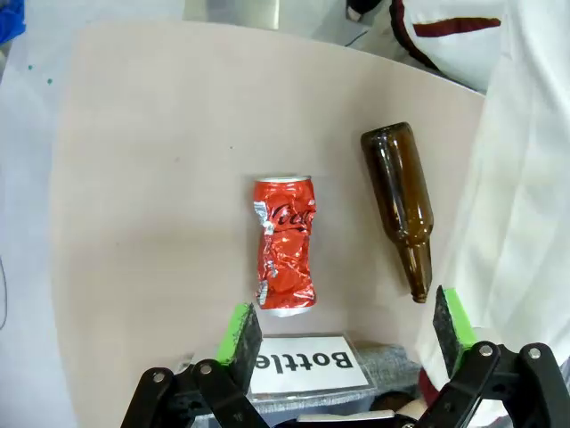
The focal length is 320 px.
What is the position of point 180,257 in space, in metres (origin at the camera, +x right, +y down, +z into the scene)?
(-0.083, 0.031, 0.247)

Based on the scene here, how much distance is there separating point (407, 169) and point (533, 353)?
0.18 m

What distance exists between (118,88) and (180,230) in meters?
0.13

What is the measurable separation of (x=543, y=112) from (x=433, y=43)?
177mm

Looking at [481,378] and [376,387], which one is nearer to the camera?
[481,378]

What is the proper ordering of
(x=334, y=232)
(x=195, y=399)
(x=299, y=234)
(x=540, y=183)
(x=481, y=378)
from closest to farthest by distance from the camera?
(x=481, y=378), (x=195, y=399), (x=299, y=234), (x=334, y=232), (x=540, y=183)

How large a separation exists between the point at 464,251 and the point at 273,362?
211mm

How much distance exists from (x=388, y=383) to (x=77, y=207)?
308 mm

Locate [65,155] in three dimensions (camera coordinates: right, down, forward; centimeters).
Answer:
(-18.0, -5.2, 21.9)

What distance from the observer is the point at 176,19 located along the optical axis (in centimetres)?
21.7

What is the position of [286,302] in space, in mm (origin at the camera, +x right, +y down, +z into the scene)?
(1, 63, 237)

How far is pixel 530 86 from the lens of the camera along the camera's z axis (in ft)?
0.91

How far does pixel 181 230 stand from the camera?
244mm

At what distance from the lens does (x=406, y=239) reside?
0.24m

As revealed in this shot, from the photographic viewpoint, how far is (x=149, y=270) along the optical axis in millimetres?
244

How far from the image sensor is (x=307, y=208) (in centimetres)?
23.1

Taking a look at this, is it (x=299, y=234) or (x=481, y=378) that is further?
(x=299, y=234)

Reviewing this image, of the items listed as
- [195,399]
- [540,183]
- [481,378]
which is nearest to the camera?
[481,378]

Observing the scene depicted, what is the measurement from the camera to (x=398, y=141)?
22.8 cm

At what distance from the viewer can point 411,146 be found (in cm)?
23.3

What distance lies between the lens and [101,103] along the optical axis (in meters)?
0.22

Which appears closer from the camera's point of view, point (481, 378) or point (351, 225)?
point (481, 378)

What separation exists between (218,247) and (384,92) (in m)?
0.19
